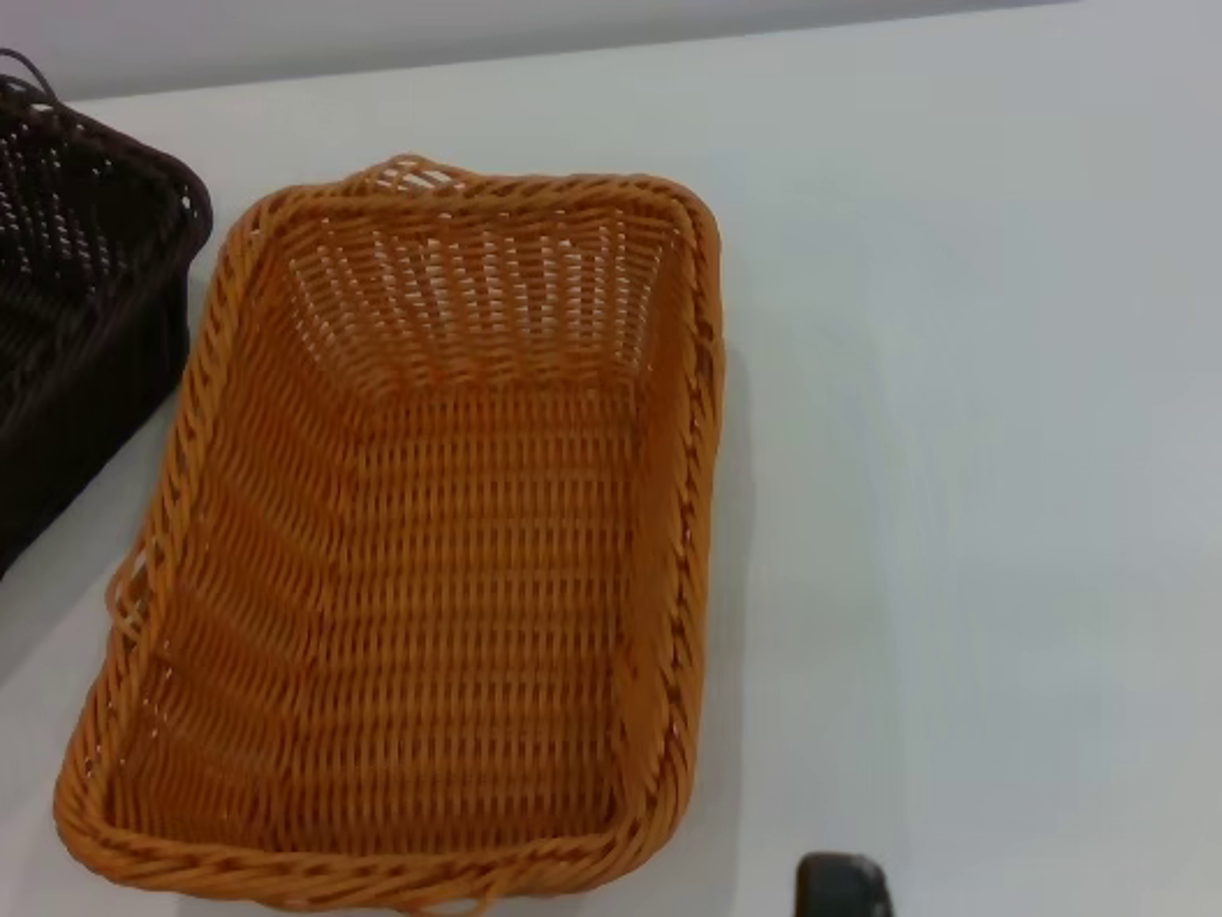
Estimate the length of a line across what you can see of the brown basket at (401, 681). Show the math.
Physical span: about 19.9 cm
Edge pixels: (149, 517), (707, 563)
Span in pixels = sqrt((707 - 149)^2 + (563 - 517)^2) = 560 px
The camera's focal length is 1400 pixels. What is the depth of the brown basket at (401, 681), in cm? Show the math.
Depth = focal length * physical span / span in pixels = 1400 * 19.9 / 560 = 49.7 cm
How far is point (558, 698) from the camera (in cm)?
52.9
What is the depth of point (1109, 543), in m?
0.548
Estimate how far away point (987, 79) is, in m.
0.697
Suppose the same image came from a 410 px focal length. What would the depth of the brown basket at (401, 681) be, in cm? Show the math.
Depth = focal length * physical span / span in pixels = 410 * 19.9 / 560 = 14.6 cm
